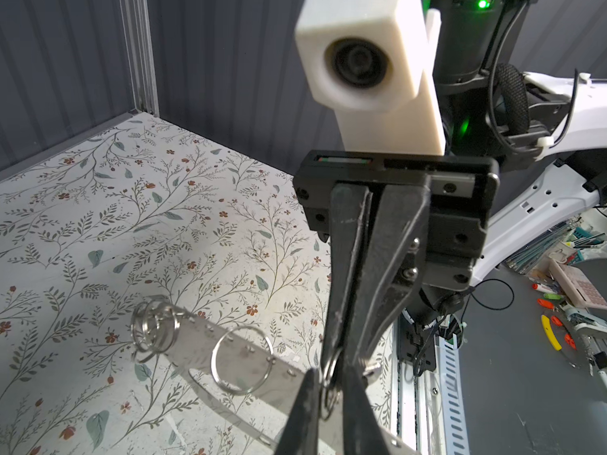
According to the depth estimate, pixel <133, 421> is 13.1 inches from the camera.
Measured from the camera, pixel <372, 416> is 2.8 inches away.
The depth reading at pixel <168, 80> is 28.8 inches.
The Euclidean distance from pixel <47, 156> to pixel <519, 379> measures 38.7 inches.
